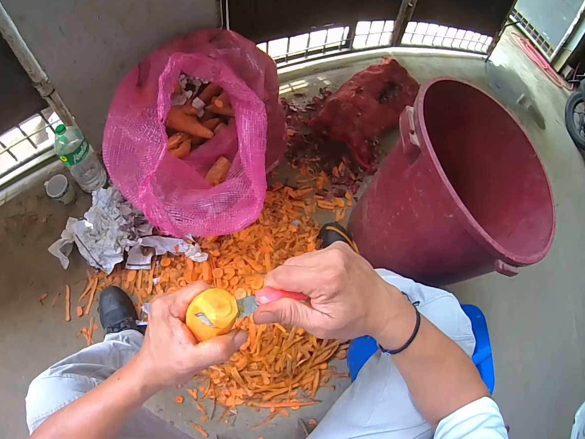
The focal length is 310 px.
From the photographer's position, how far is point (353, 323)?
0.870 ft

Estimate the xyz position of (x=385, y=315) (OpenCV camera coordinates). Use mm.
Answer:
(95, 90, 283)

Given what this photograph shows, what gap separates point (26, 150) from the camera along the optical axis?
2.858 feet

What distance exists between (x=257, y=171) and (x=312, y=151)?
50.2 cm

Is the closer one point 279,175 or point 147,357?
point 147,357

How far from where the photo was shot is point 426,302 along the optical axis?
417 millimetres

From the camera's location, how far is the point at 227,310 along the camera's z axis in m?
0.244

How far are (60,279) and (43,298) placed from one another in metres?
0.095

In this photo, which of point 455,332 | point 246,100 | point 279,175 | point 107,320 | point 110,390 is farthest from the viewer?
point 279,175

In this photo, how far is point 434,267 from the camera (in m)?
0.652

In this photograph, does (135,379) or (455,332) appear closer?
(135,379)

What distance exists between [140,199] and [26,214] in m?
0.719

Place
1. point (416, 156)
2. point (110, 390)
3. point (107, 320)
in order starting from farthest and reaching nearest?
point (107, 320), point (416, 156), point (110, 390)

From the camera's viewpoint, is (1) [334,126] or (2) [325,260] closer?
(2) [325,260]

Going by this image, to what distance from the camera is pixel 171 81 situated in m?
0.499

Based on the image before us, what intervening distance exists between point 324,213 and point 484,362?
0.665 metres

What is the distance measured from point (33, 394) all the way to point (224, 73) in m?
0.664

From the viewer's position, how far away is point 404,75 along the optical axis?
3.943 ft

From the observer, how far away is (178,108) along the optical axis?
2.155 feet

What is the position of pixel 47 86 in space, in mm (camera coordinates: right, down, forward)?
(-714, -439, 659)

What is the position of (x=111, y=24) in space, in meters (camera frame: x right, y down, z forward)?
(-0.411, -0.507, 0.561)

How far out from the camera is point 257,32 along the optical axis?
94.5cm

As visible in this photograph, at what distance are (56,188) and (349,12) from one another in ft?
4.492
